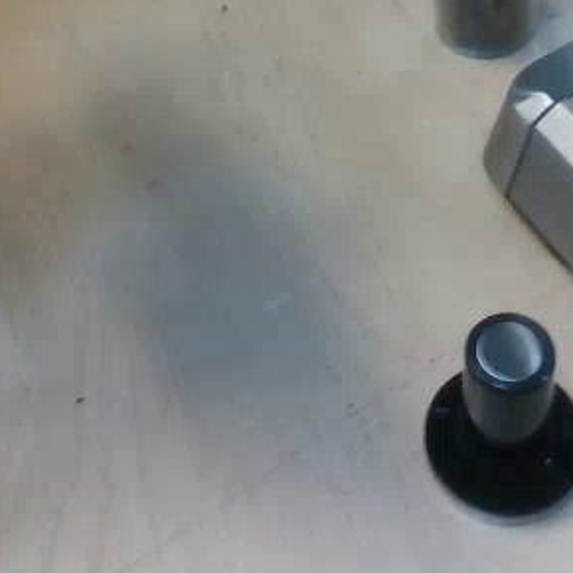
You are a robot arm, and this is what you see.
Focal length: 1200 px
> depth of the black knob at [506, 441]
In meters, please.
0.357 m
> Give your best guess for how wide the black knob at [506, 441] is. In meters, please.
0.048 m
